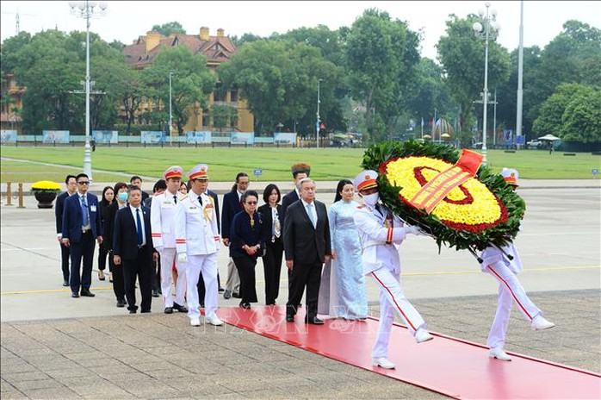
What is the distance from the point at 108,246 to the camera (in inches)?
496

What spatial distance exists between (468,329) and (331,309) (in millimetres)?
1666

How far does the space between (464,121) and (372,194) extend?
57.0 m

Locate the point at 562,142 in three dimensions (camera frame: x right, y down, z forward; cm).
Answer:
(1270, -277, 4434)

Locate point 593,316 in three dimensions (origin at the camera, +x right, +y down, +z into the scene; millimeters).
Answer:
(3640, 1449, 11367)

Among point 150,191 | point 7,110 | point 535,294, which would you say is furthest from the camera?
point 150,191

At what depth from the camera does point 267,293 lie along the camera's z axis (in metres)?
11.8

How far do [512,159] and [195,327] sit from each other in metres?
56.7

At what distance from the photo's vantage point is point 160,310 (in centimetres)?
1161

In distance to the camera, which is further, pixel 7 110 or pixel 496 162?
pixel 496 162

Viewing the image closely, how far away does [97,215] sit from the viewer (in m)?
12.7

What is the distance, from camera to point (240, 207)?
1267cm

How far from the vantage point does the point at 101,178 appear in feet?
141

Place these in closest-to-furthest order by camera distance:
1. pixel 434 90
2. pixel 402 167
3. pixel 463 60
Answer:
pixel 402 167, pixel 463 60, pixel 434 90

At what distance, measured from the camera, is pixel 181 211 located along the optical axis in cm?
1050

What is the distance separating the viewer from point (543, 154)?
5809 cm

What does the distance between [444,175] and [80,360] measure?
3763 millimetres

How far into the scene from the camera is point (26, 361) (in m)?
8.44

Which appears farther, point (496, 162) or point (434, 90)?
point (434, 90)

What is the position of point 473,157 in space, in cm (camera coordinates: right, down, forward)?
(163, -40, 861)

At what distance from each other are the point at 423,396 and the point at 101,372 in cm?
281

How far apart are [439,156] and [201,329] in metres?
3.40

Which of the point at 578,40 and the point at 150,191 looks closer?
the point at 578,40
